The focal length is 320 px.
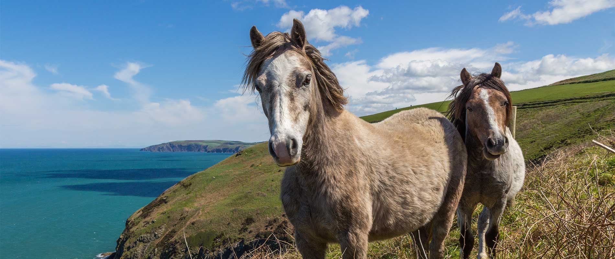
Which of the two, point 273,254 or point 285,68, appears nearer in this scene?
point 285,68

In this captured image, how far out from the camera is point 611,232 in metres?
2.60

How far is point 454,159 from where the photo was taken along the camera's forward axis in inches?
157

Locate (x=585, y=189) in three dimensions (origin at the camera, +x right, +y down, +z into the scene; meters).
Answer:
(2.82, 0.61, 3.21)

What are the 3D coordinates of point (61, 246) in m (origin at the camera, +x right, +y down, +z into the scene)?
(-45.72, 21.70, 58.75)

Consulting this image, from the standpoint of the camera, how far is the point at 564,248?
109 inches

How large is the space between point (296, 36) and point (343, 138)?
1.07 meters

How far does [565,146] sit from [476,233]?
16868mm

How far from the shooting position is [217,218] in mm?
31844

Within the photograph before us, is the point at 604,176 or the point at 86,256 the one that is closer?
the point at 604,176

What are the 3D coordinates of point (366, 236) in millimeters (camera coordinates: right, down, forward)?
(529, 960, 2852)

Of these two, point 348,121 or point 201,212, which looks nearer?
point 348,121

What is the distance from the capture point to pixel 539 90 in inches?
1844

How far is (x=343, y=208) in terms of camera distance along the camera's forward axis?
2.76 meters

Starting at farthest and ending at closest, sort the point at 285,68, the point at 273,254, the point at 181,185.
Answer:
the point at 181,185 > the point at 273,254 > the point at 285,68

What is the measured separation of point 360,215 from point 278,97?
4.21 feet

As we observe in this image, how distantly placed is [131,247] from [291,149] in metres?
40.0

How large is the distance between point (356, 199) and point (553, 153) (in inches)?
495

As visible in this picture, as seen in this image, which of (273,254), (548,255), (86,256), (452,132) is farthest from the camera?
(86,256)

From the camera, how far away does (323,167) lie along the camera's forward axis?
2848 mm

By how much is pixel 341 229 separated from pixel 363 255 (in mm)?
344

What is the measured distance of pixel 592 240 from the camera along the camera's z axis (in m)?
2.54

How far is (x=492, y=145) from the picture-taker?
384 centimetres
